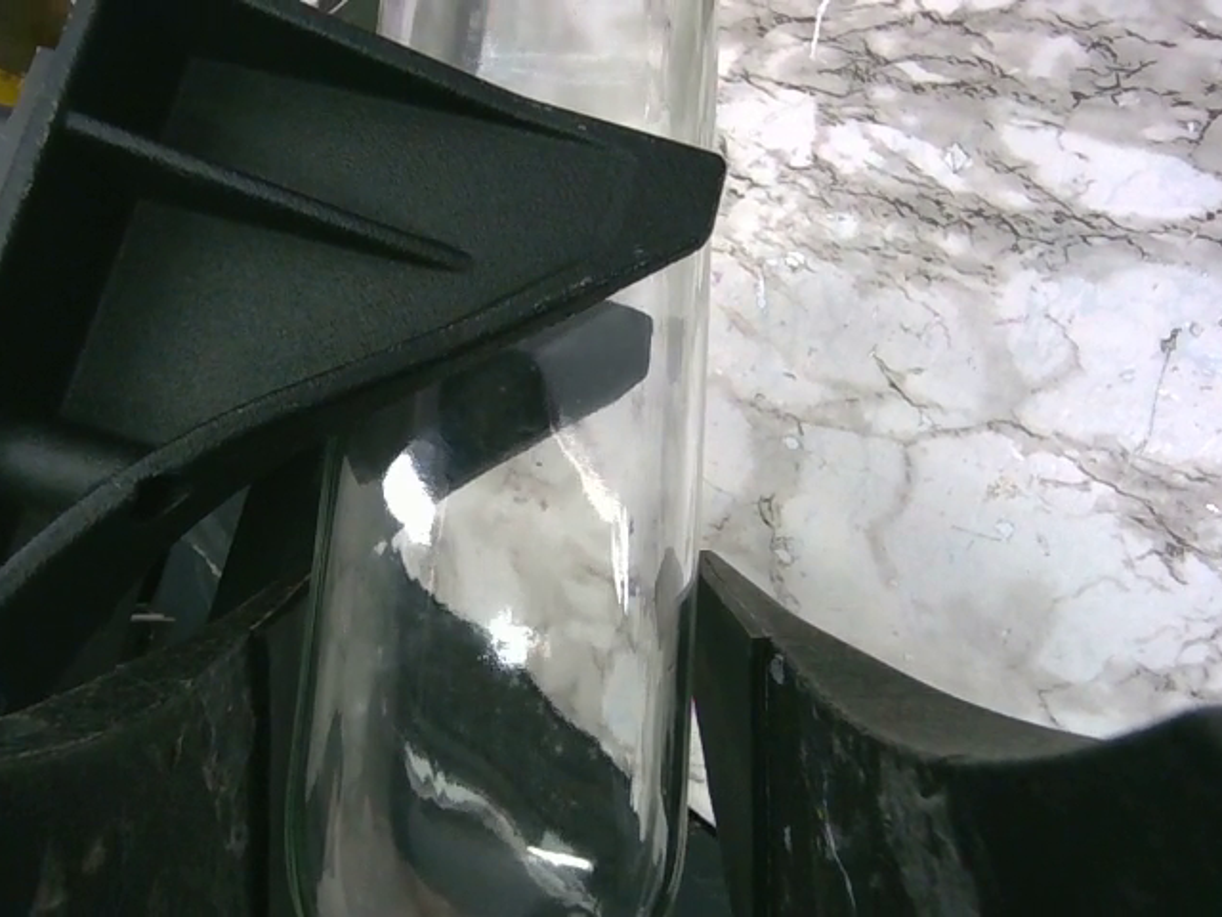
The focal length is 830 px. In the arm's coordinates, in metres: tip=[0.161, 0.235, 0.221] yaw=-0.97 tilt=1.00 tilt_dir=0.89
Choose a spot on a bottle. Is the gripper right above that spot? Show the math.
Bottle: at (495, 705)
Where the gripper would land: (519, 569)
Gap right in the picture ≈ 0.011 m (measured parallel to the ground, though from here the point appears left of the landing spot)
Gap up in the picture ≈ -0.017 m
Picture right, in the arm's axes = (cos(yaw), sin(yaw)) = (cos(-0.97), sin(-0.97)) = (0.565, -0.825)
Picture up, in the arm's axes = (-sin(yaw), cos(yaw)) = (0.825, 0.565)
Move = gap right · picture right + gap up · picture up = 0.011 · (0.565, -0.825) + (-0.017) · (0.825, 0.565) = (-0.008, -0.019) m
Target = tip + move = (0.161, 0.235) + (-0.008, -0.019) = (0.153, 0.216) m
Distance to move = √((-0.008)² + (-0.019)²) = 0.021 m
Lined up (within 0.02 m)? 0.021 ≥ 0.02, so no
